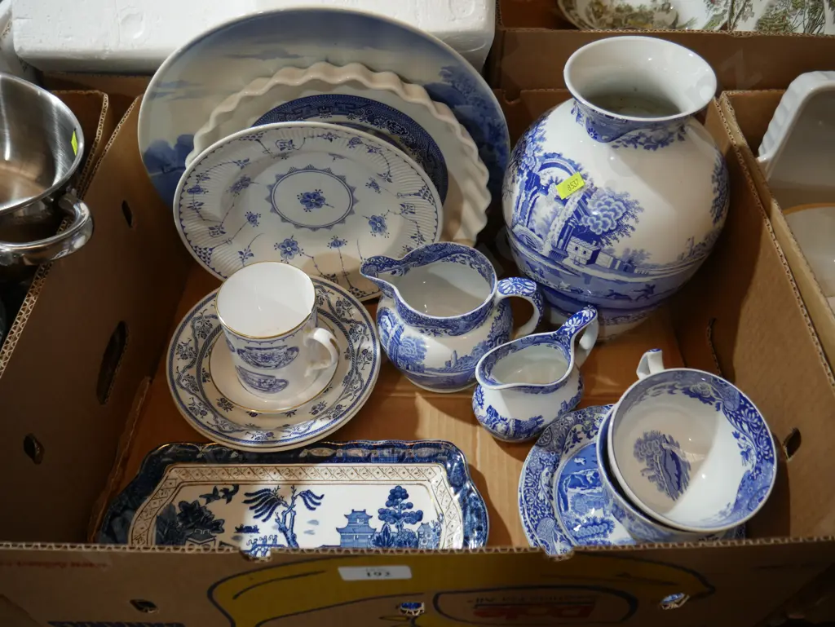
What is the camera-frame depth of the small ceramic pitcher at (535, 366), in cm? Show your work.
Edges: (472, 395), (597, 339)
True span across the view ≈ 11.7 cm
Span in pixels = √((597 − 472)² + (395 − 339)²) = 137 px
Focal length ≈ 680 px
Distance = focal length × true span ÷ span in pixels = 680 × 11.7 ÷ 137 = 58.1 cm
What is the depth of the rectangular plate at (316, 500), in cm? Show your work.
Edges: (105, 510), (486, 505)
True span across the view ≈ 29.4 cm
Span in pixels = √((486 − 105)² + (510 − 505)²) = 381 px
Distance = focal length × true span ÷ span in pixels = 680 × 29.4 ÷ 381 = 52.5 cm
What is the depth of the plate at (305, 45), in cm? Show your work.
Edges: (137, 128), (505, 116)
True span across the view ≈ 31.4 cm
Span in pixels = √((505 − 137)² + (128 − 116)²) = 368 px
Distance = focal length × true span ÷ span in pixels = 680 × 31.4 ÷ 368 = 58.0 cm
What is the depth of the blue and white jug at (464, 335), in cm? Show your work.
Edges: (376, 315), (542, 315)
True span across the view ≈ 14.5 cm
Span in pixels = 542 − 376 = 166 px
Distance = focal length × true span ÷ span in pixels = 680 × 14.5 ÷ 166 = 59.4 cm
